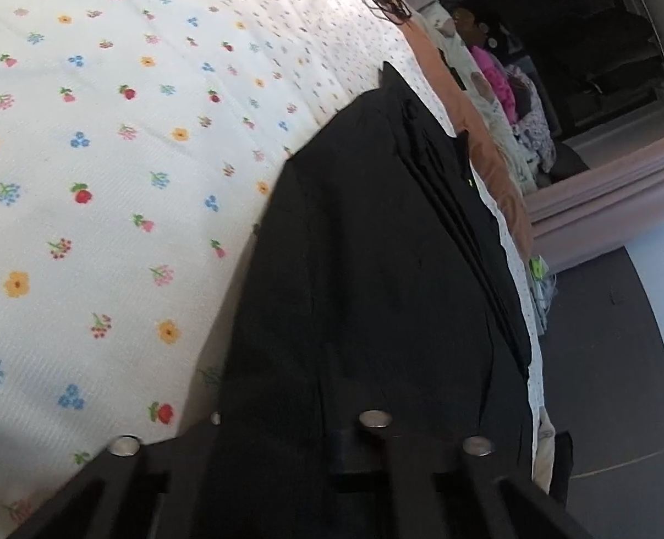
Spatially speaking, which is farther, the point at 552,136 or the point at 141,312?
the point at 552,136

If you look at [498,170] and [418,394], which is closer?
[418,394]

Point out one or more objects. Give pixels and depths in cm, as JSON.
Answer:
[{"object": "white floral sheet", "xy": [47, 147], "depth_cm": 7.3}, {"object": "black garment", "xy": [366, 279], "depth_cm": 17.0}]

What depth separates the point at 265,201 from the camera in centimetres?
15.1

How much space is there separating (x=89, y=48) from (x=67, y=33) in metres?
0.01

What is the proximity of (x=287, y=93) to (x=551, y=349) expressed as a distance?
6.865 feet

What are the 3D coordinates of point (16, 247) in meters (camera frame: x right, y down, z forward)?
(-0.084, -0.006, 0.061)

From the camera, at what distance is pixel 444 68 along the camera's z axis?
734 millimetres

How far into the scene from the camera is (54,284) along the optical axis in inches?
2.69

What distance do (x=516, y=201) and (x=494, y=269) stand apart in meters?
0.56

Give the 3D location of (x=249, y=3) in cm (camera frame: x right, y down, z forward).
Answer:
(-6.6, -23.5, 22.3)

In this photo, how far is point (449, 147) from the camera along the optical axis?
57.3cm

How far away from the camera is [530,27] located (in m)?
1.36

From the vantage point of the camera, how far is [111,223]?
0.291 ft

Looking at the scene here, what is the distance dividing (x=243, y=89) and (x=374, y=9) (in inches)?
24.86

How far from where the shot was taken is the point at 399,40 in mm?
612

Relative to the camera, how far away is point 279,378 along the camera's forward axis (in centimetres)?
10.7

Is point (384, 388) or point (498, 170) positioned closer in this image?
point (384, 388)
